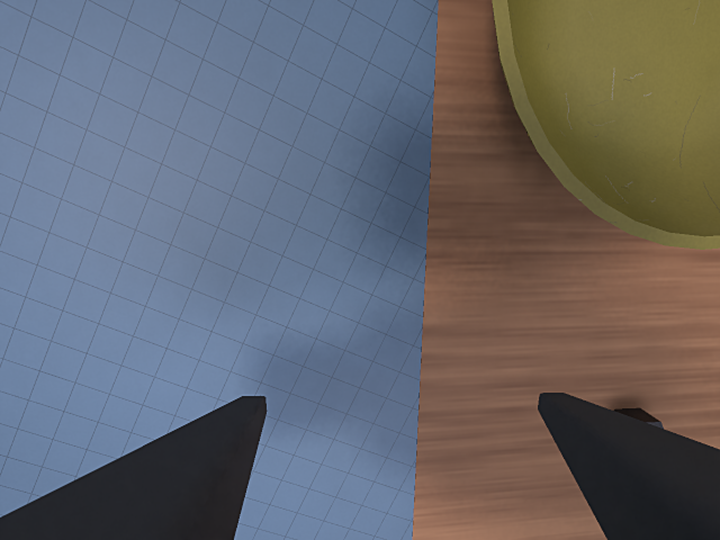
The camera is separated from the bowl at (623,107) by 4.3in.
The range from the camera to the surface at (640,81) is 4.3in.
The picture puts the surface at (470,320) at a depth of 4.7in.
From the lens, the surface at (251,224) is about 4.2in away.
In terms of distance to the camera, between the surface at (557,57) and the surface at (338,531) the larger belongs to the surface at (338,531).
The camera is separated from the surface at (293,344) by 4.5in.
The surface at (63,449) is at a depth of 4.4in.
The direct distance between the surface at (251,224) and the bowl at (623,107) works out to 4.1in.
